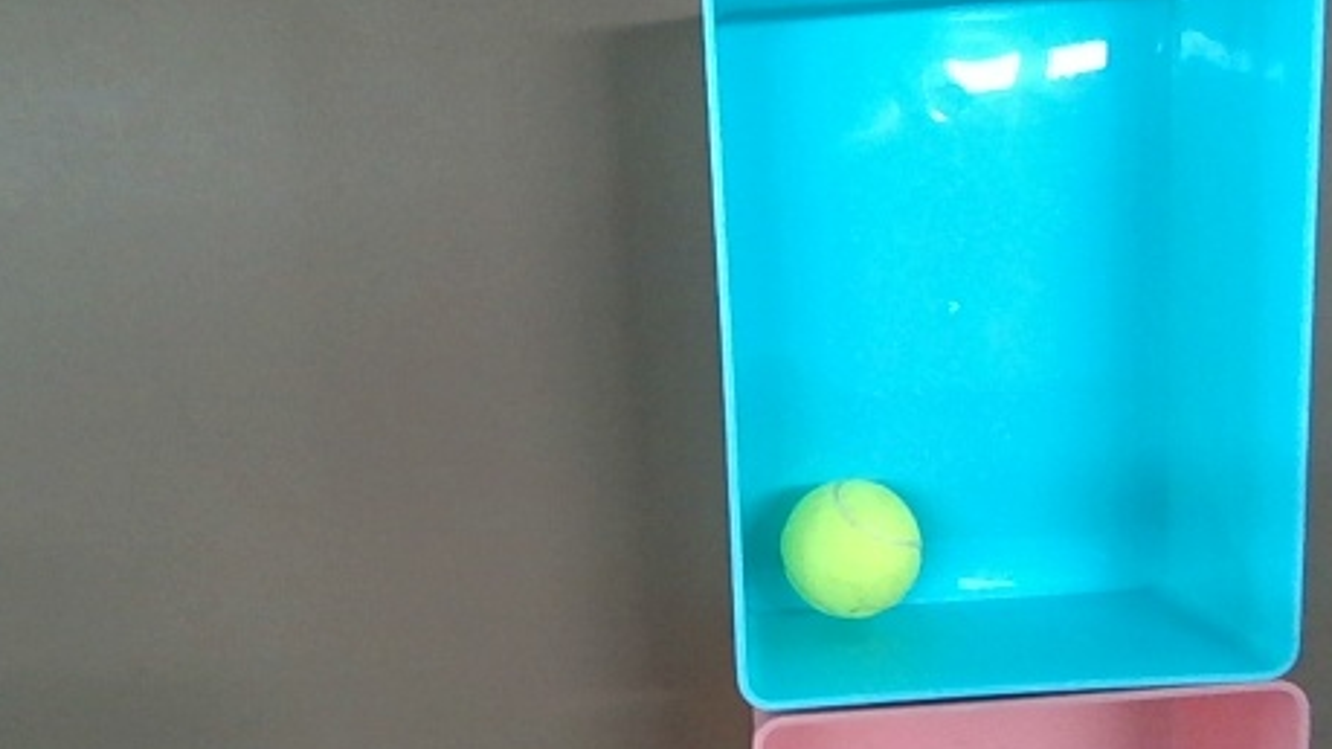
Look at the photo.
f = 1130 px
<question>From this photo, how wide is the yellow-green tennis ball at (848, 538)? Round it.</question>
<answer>6 cm</answer>
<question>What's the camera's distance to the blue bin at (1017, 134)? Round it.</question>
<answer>54 cm</answer>
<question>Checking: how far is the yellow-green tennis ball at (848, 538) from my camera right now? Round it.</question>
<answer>52 cm</answer>
